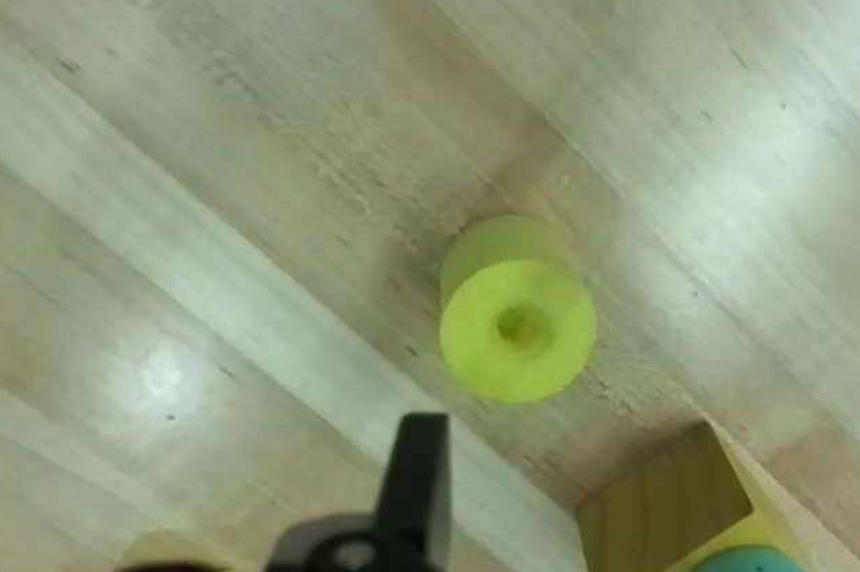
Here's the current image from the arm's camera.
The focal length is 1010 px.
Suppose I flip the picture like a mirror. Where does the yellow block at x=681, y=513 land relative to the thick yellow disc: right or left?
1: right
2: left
2
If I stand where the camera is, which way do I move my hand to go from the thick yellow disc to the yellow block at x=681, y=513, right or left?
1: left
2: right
2
